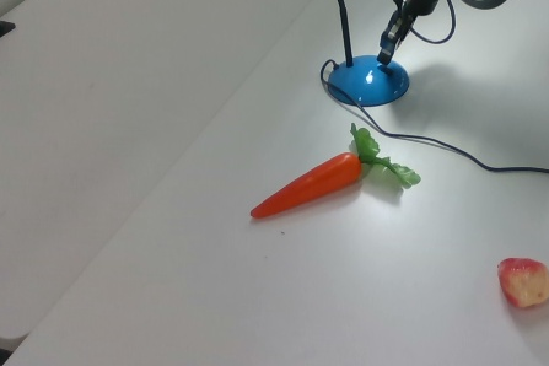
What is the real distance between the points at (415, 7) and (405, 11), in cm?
1.7
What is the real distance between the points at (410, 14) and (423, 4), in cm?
2.5
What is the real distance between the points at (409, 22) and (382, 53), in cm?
8.1
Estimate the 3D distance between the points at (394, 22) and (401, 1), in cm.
3.7
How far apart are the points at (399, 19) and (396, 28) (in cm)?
1.6
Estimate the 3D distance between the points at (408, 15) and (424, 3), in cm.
3.2
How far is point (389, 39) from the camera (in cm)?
114.5
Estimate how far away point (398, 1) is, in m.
1.134
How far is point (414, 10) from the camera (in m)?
1.132
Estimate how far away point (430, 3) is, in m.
1.129
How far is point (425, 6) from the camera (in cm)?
113.0
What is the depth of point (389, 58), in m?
1.230
